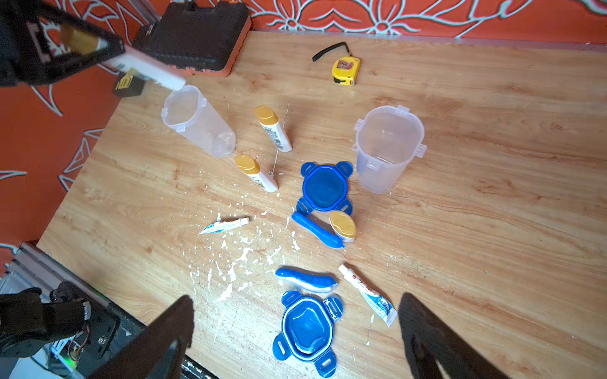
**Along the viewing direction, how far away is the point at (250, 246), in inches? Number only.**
16.4

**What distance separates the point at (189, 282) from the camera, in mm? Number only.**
423

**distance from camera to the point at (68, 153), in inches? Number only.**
23.9

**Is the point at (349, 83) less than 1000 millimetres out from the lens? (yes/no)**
yes

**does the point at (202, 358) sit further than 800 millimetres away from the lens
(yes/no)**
no

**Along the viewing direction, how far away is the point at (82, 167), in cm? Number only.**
59.8

